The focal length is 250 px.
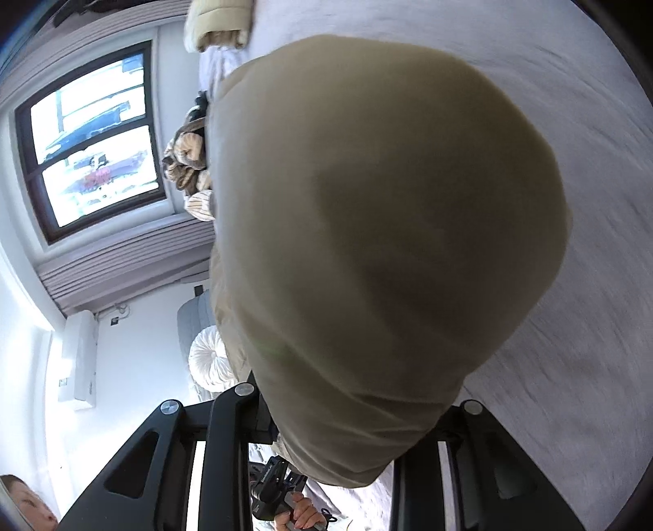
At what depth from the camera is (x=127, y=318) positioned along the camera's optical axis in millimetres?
1696

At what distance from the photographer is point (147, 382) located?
1.353m

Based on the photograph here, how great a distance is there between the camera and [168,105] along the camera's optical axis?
1218mm

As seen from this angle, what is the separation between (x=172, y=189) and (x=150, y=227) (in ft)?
1.118

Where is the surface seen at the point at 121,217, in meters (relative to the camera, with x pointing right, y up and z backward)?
(-1.602, 0.497, -1.525)

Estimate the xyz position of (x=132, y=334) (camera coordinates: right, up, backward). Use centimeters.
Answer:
(-153.5, -45.8, -160.1)

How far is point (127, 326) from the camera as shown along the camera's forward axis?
64.61 inches

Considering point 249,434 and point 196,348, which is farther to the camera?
point 196,348

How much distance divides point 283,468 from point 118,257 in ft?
6.498

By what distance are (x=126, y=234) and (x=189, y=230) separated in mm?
539

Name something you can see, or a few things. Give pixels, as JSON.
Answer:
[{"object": "dark-framed window", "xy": [90, 139]}]

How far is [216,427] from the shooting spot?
6.3cm

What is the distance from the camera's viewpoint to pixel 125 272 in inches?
63.71

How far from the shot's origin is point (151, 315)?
1775 mm

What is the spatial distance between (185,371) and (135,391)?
476 mm

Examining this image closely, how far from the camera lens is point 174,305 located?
6.202 feet

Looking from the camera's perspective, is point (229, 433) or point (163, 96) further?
point (163, 96)

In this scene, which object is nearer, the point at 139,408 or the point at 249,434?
the point at 249,434
